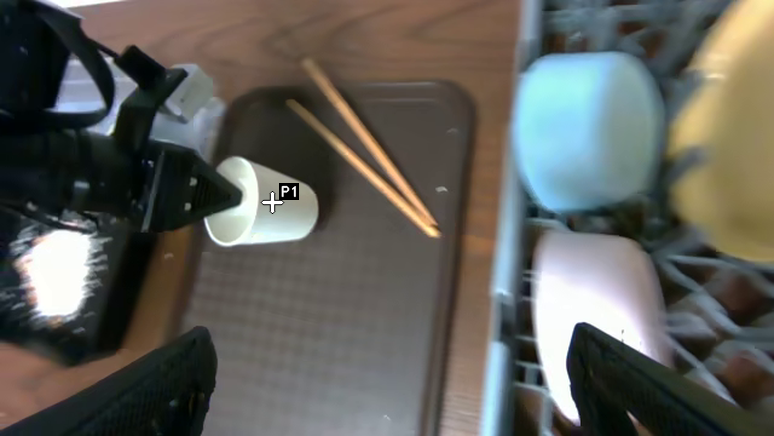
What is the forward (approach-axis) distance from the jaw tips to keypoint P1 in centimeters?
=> About 24.9 centimeters along the axis.
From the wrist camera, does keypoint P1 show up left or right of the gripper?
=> That's left.
